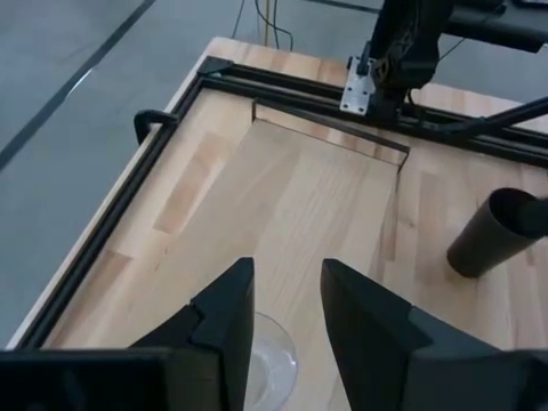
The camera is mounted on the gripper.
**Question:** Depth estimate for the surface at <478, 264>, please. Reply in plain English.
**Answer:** From the viewpoint of this photo, the surface at <478, 264> is 52.7 cm away.

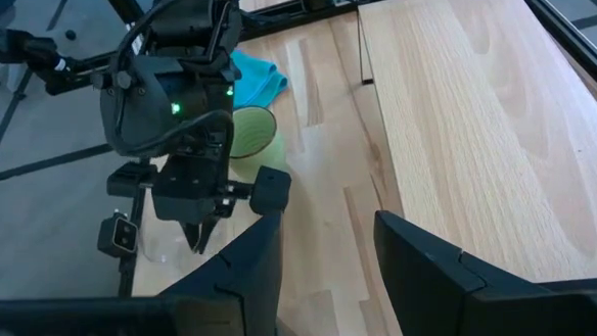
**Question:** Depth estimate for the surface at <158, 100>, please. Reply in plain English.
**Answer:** From the viewpoint of this photo, the surface at <158, 100> is 23.9 cm away.

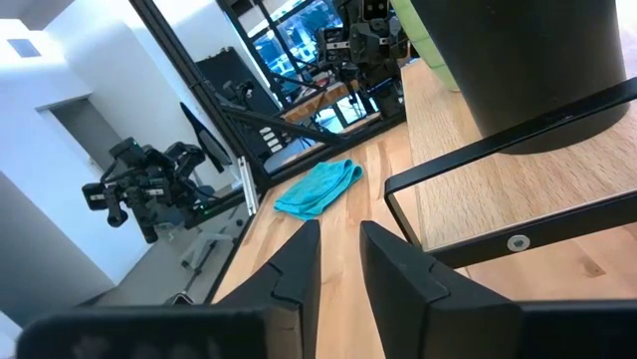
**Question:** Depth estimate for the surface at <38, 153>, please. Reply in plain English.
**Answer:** From the viewpoint of this photo, the surface at <38, 153> is 335.9 cm away.

